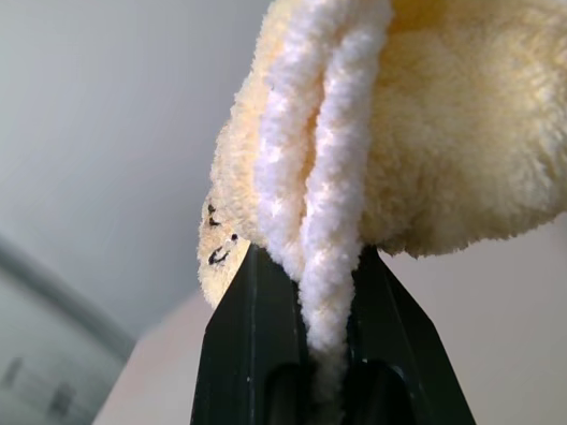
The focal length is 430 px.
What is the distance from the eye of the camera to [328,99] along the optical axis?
0.200ft

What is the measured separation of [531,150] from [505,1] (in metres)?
0.03

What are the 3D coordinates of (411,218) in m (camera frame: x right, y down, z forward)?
(0.021, 0.001, 0.071)

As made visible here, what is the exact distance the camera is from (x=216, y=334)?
0.200 ft

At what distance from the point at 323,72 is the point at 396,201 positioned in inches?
0.91

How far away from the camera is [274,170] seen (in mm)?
63

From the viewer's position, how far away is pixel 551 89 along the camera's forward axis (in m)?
0.07

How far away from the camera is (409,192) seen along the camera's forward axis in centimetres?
6.9

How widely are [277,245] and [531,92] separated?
48 mm

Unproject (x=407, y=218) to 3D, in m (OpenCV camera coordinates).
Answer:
(0.020, 0.001, 0.070)

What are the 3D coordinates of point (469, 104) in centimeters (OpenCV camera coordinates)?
(3.1, -1.8, 7.1)

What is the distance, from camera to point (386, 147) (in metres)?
0.07

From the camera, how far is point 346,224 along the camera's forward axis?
6.2 centimetres

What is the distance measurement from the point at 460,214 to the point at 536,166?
1.4cm

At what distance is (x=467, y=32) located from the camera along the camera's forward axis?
0.07 meters

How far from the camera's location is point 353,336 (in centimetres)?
6.1

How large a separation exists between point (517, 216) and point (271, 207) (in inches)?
1.60
